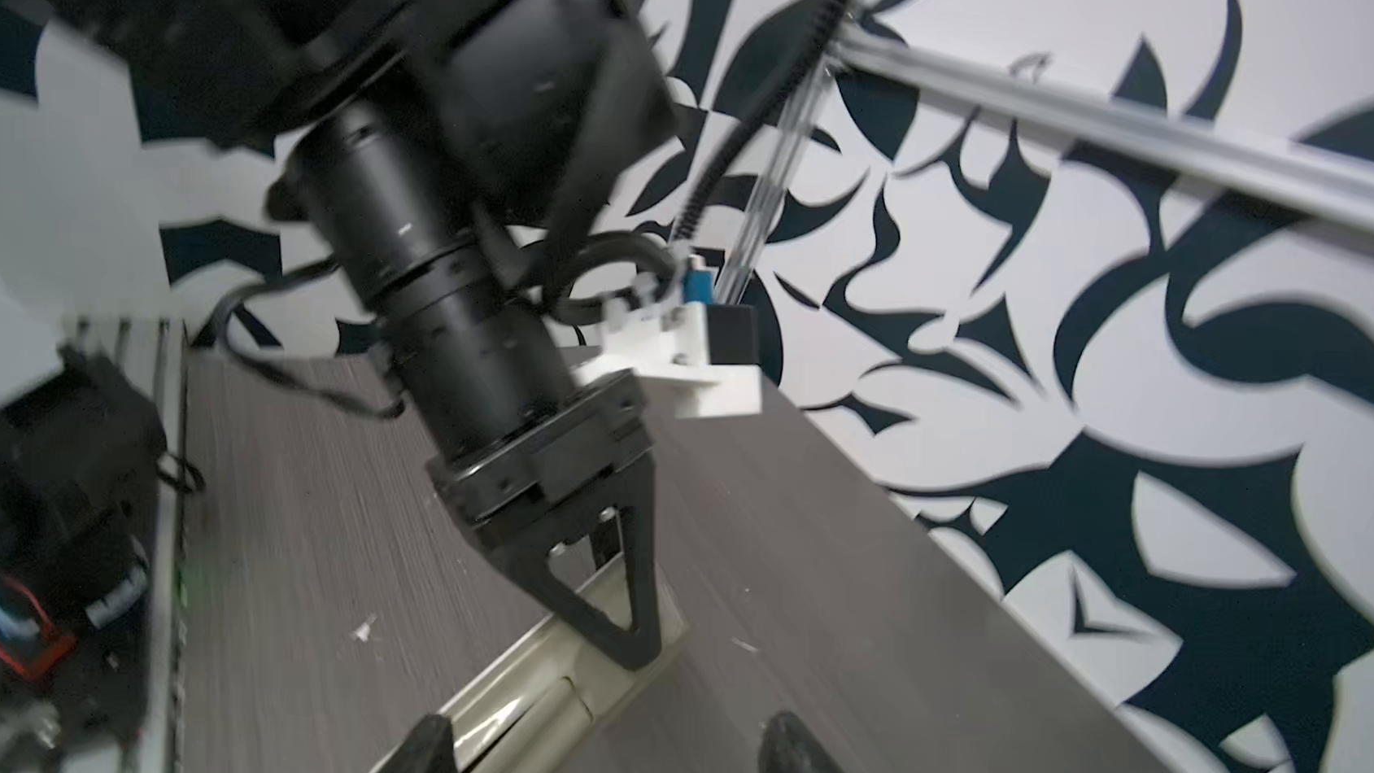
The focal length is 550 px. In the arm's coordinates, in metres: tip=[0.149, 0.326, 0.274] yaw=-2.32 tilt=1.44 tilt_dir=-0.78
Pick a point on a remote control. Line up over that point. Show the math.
Remote control: pixel (534, 711)
Spot straight below the gripper: below the picture
Gap right in the picture: about -0.002 m
Gap up in the picture: about 0.060 m
Picture right, in the arm's axes = (cos(yaw), sin(yaw)) = (cos(-2.32), sin(-2.32)) = (-0.681, -0.732)
Picture up, in the arm's axes = (-sin(yaw), cos(yaw)) = (0.732, -0.681)
Move = gap right * picture right + gap up * picture up = -0.002 * (-0.681, -0.732) + 0.060 * (0.732, -0.681) = (0.045, -0.039) m
New position = tip + move = (0.149, 0.326) + (0.045, -0.039) = (0.194, 0.287) m
Distance to move = sqrt(0.045^2 + (-0.039)^2) = 0.060 m
Lined up already (within 0.02 m)? 0.060 >= 0.02, so no
